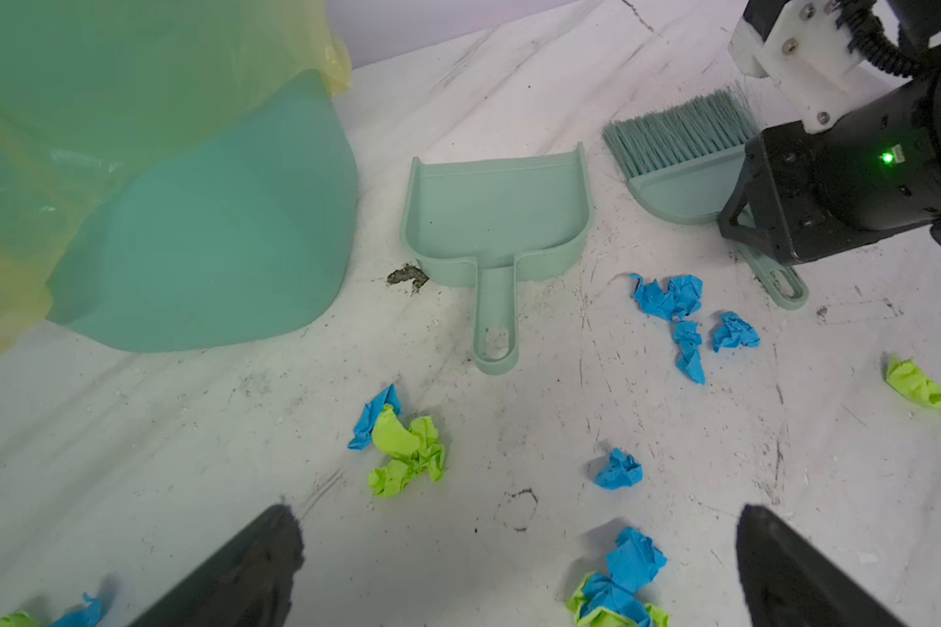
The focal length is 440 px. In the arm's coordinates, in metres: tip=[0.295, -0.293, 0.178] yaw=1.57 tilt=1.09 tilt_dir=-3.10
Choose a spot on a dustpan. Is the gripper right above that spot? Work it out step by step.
Dustpan: at (495, 219)
Spot straight below the gripper: (543, 584)
Offset right in the image ≈ -0.029 m
Offset up in the image ≈ 0.228 m
Image right, in the arm's axes = (cos(yaw), sin(yaw)) = (cos(1.57), sin(1.57)) = (0.001, 1.000)
Image up, in the arm's axes = (-sin(yaw), cos(yaw)) = (-1.000, 0.001)
Move = offset right × image right + offset up × image up = -0.029 × (0.001, 1.000) + 0.228 × (-1.000, 0.001) = (-0.228, -0.029) m
Target = tip + move = (0.295, -0.293) + (-0.228, -0.029) = (0.067, -0.322) m
Length of the move = √((-0.228)² + (-0.029)²) = 0.230 m
Lined up (within 0.02 m)? 0.230 ≥ 0.02, so no
